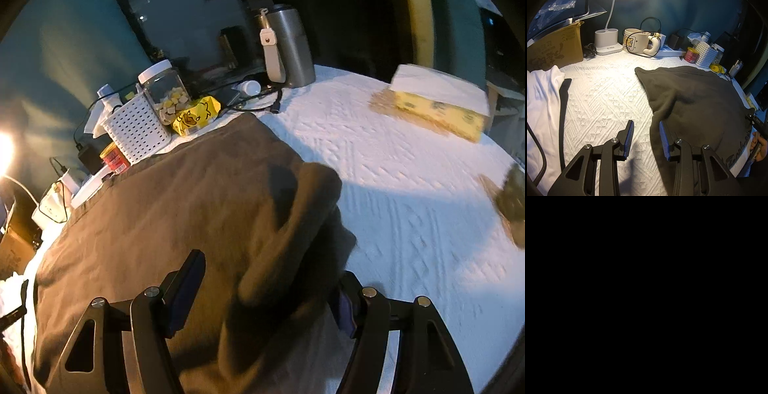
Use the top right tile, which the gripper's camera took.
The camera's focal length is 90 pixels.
Is the white basket near (706, 54) less than 0.24 meters from the camera? Answer yes or no. -> No.
Please report the distance between the lens and the mug near (635, 40). -> That's 0.260 meters.
Can you tell how far the spot at (572, 66) is from the camera? -> It's about 0.193 meters away.
Is the white textured bedcover near (602, 96) at a shallower depth than the dark brown garment near (695, 104)? Answer yes or no. -> Yes.
Give me the depth of the spot at (658, 154). -> Close to 0.127 meters.
